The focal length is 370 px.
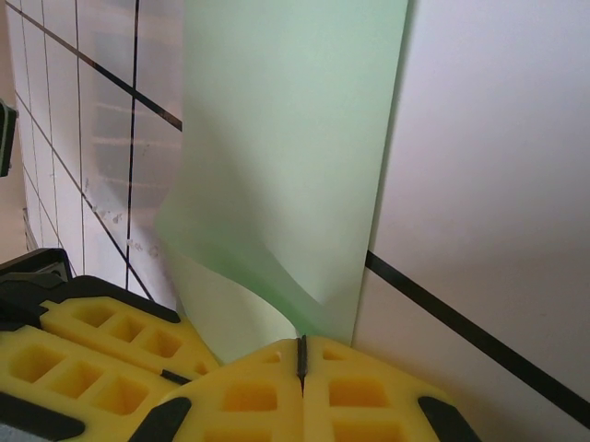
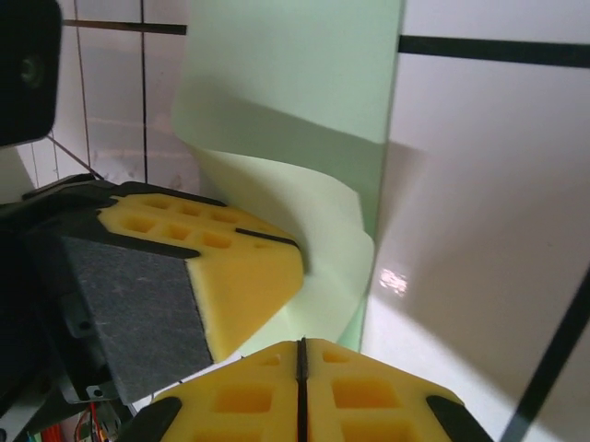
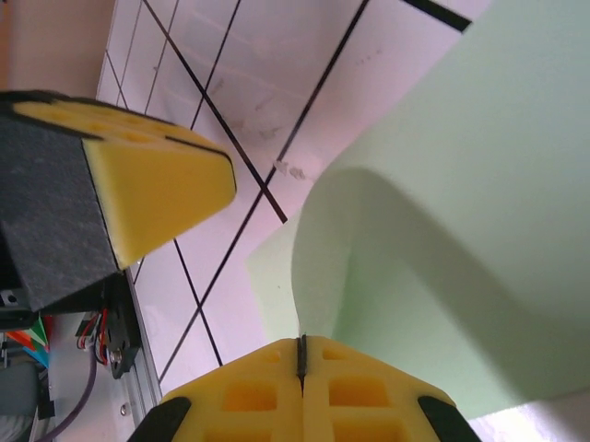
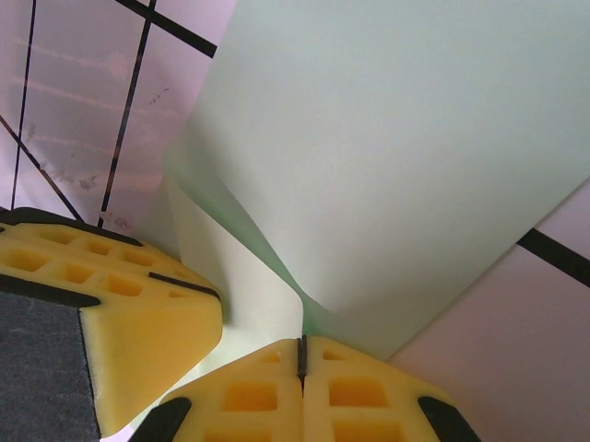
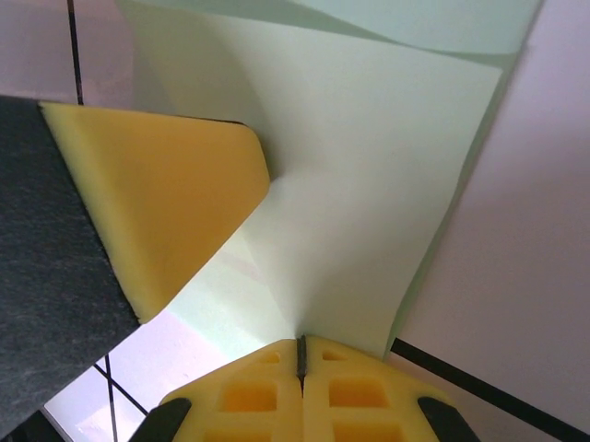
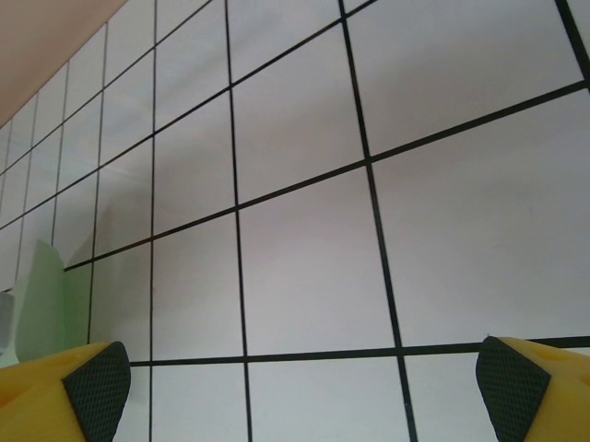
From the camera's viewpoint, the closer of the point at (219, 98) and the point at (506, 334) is the point at (506, 334).
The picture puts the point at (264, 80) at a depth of twenty-six centimetres.
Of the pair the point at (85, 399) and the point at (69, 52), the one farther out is the point at (69, 52).
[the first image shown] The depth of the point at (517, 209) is six centimetres.
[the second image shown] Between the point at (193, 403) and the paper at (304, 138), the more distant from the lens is the paper at (304, 138).
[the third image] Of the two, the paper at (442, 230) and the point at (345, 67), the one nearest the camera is the paper at (442, 230).
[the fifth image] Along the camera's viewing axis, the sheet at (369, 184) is seven centimetres out.
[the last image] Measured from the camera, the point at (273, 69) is twenty-six centimetres away.
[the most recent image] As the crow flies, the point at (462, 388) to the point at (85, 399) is fourteen centimetres.
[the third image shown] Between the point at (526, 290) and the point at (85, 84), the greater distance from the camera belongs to the point at (85, 84).
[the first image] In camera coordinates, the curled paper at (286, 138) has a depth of ten centimetres.
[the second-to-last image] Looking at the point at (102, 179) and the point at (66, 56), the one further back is the point at (66, 56).
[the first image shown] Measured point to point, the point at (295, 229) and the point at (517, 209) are six centimetres apart.
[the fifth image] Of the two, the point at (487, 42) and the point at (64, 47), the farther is the point at (64, 47).
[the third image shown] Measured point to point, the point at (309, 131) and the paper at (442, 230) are eight centimetres apart.
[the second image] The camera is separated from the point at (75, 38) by twenty-five centimetres.
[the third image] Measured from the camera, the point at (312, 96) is sixteen centimetres away.
